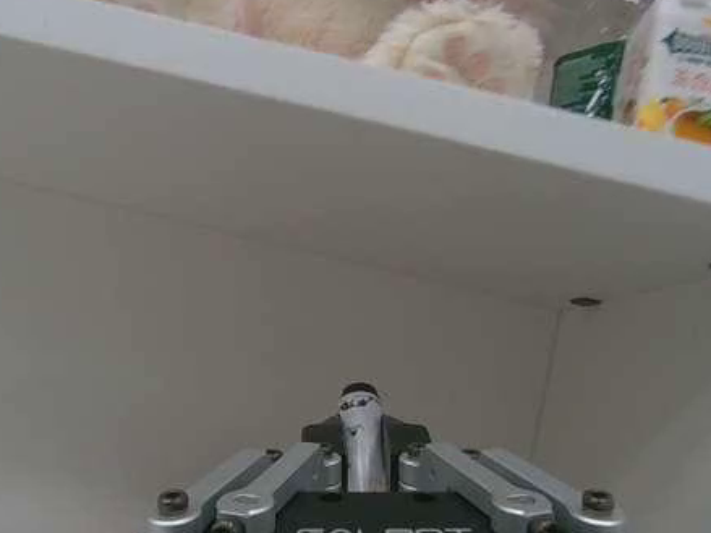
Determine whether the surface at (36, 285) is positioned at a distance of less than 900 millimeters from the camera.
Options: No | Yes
Yes
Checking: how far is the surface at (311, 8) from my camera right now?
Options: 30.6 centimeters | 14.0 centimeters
30.6 centimeters
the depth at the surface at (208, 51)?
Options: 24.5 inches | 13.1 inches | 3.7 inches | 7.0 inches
7.0 inches
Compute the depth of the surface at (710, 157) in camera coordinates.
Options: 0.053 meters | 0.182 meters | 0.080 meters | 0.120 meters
0.182 meters
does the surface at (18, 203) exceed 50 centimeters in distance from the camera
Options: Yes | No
No
